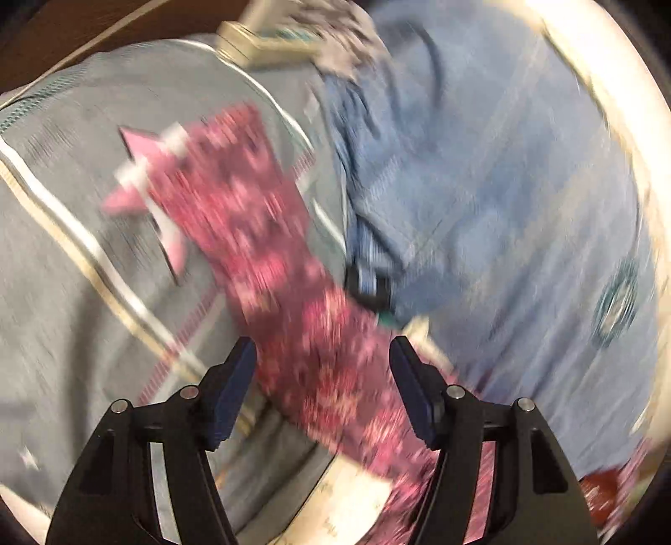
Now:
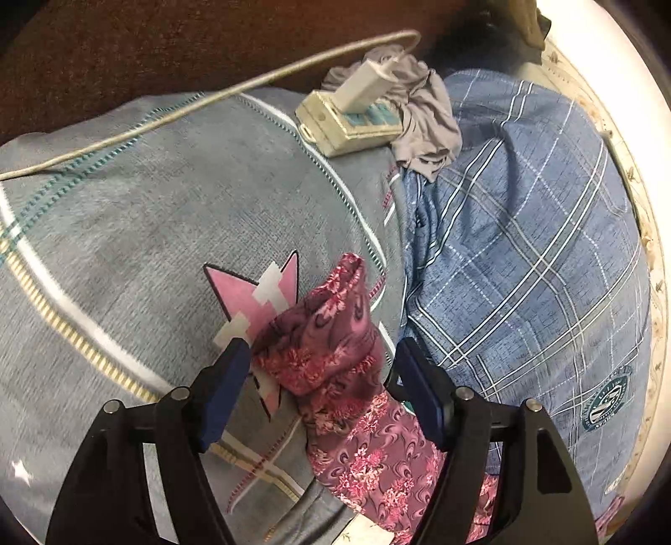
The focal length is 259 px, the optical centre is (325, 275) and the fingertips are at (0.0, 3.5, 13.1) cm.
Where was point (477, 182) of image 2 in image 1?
[401, 74]
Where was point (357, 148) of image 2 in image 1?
[274, 61]
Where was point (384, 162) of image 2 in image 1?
[307, 74]
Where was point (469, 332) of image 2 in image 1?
[433, 220]
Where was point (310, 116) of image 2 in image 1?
[225, 41]
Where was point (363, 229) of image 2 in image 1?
[281, 115]
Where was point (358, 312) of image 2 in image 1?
[255, 146]
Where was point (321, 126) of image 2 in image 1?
[235, 46]
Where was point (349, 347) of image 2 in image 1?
[251, 185]
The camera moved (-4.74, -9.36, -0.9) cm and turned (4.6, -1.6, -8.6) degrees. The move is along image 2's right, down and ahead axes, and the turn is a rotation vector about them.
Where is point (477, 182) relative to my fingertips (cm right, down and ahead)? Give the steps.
Match in image 1: (401, 74)
Lens distortion: too large to triangulate
Depth by eye ≈ 25.9 cm
Right of the camera ≈ 18.3 cm
Down from the camera ≈ -11.1 cm
From the fingertips = (right, down, depth) - fingertips = (18.3, -11.1, 25.9) - (0.0, 3.5, 13.1) = (18.3, -14.6, 12.8) cm
If I closed now, would that point be between the fingertips? no
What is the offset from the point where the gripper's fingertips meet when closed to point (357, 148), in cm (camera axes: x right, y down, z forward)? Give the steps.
Match in image 1: (274, 61)
Lens distortion: too large to triangulate
Depth by eye ≈ 22.6 cm
Right of the camera ≈ 3.1 cm
Down from the camera ≈ -12.1 cm
From the fingertips = (right, down, depth) - fingertips = (3.1, -12.1, 22.6) - (0.0, 3.5, 13.1) = (3.1, -15.6, 9.5) cm
If I closed now, would that point be between the fingertips? no
